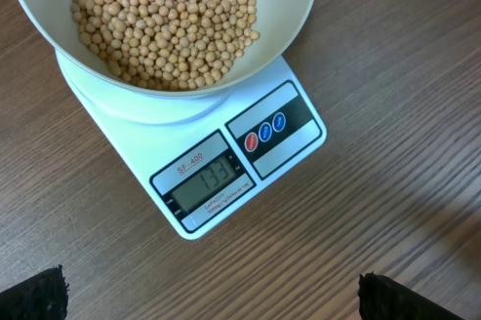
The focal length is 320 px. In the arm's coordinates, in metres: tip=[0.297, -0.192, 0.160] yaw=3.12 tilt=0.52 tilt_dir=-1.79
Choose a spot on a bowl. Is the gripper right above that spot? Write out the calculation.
Bowl: pixel (282, 14)
Where the gripper would land: (196, 228)
Offset right in the picture ≈ 0.052 m
Offset up in the picture ≈ 0.148 m
Picture right, in the arm's axes = (cos(yaw), sin(yaw)) = (cos(3.12), sin(3.12)) = (-1.000, 0.022)
Picture up, in the arm's axes = (-sin(yaw), cos(yaw)) = (-0.022, -1.000)
Move = offset right × picture right + offset up × picture up = 0.052 × (-1.000, 0.022) + 0.148 × (-0.022, -1.000) = (-0.055, -0.147) m
Target = tip + move = (0.297, -0.192) + (-0.055, -0.147) = (0.242, -0.339) m
Length of the move = √((-0.055)² + (-0.147)²) = 0.157 m
Lined up (within 0.02 m)? 0.157 ≥ 0.02, so no
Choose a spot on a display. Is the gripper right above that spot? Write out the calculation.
Display: pixel (217, 175)
Where the gripper would land: (196, 228)
Offset right in the picture ≈ 0.015 m
Offset up in the picture ≈ 0.042 m
Picture right, in the arm's axes = (cos(yaw), sin(yaw)) = (cos(3.12), sin(3.12)) = (-1.000, 0.022)
Picture up, in the arm's axes = (-sin(yaw), cos(yaw)) = (-0.022, -1.000)
Move = offset right × picture right + offset up × picture up = 0.015 × (-1.000, 0.022) + 0.042 × (-0.022, -1.000) = (-0.016, -0.042) m
Target = tip + move = (0.297, -0.192) + (-0.016, -0.042) = (0.281, -0.234) m
Length of the move = √((-0.016)² + (-0.042)²) = 0.045 m
Lined up (within 0.02 m)? 0.045 ≥ 0.02, so no
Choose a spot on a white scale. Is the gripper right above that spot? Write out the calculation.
White scale: pixel (206, 159)
Where the gripper would land: (196, 228)
Offset right in the picture ≈ 0.006 m
Offset up in the picture ≈ 0.054 m
Picture right, in the arm's axes = (cos(yaw), sin(yaw)) = (cos(3.12), sin(3.12)) = (-1.000, 0.022)
Picture up, in the arm's axes = (-sin(yaw), cos(yaw)) = (-0.022, -1.000)
Move = offset right × picture right + offset up × picture up = 0.006 × (-1.000, 0.022) + 0.054 × (-0.022, -1.000) = (-0.007, -0.054) m
Target = tip + move = (0.297, -0.192) + (-0.007, -0.054) = (0.290, -0.246) m
Length of the move = √((-0.007)² + (-0.054)²) = 0.054 m
Lined up (within 0.02 m)? 0.054 ≥ 0.02, so no
